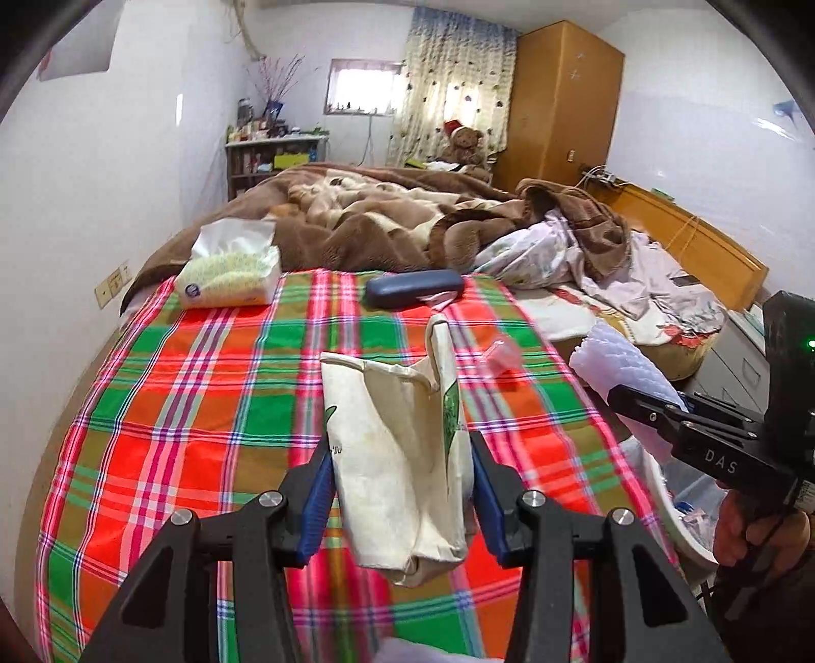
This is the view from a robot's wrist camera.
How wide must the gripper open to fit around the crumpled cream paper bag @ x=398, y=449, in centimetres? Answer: About 4.6 centimetres, judging by the image.
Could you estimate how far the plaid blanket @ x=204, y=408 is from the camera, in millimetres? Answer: Maybe 242 millimetres.
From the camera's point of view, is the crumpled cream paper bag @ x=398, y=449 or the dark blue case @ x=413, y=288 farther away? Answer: The dark blue case is farther.
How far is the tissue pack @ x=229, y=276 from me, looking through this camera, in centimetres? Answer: 34.3 centimetres from the camera.
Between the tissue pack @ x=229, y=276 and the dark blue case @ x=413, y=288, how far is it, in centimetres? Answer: About 23.9 centimetres, straight-line.
